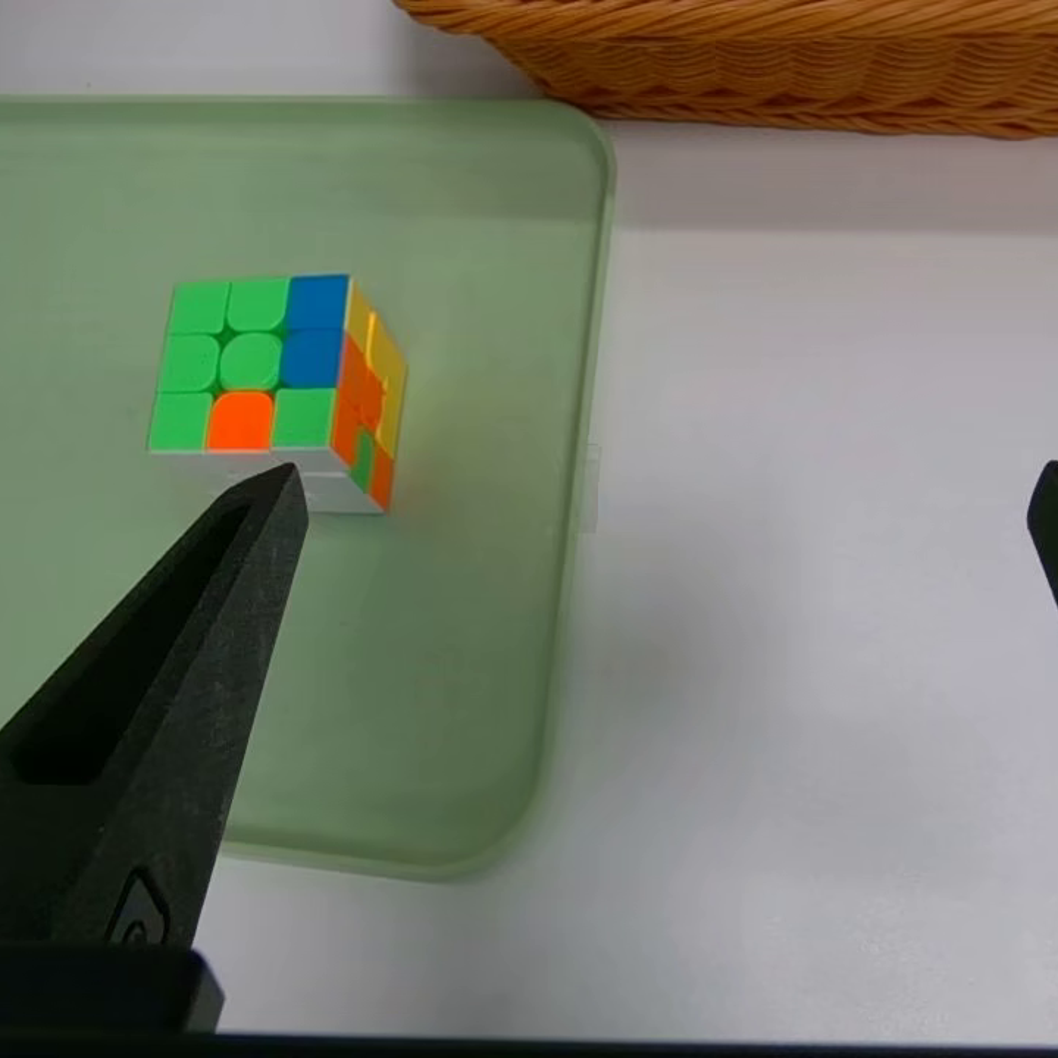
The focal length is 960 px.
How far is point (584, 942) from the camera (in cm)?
27.2
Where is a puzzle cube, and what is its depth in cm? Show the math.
Pixel: (284, 362)
Edges: (159, 374), (402, 401)
Size in pixels = sqrt((402 - 159)**2 + (401 - 374)**2) = 244 px
Actual size ~ 7.5 cm
Distance from the camera = focal length * actual size / size in pixels = 960 * 7.5 / 244 = 29.5 cm
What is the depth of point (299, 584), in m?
0.314
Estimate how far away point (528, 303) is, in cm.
33.6
